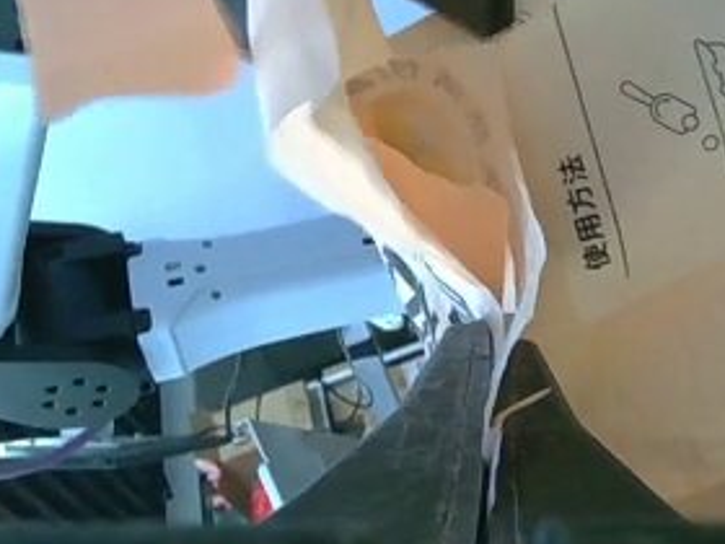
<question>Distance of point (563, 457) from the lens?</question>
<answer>About 9.2 centimetres</answer>
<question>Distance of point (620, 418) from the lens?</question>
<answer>About 15.5 centimetres</answer>
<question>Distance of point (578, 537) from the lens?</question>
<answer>About 3.5 centimetres</answer>
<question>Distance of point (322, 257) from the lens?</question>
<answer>About 56.4 centimetres</answer>
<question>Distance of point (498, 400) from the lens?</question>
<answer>About 10.9 centimetres</answer>
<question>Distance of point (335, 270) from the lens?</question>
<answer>About 56.0 centimetres</answer>
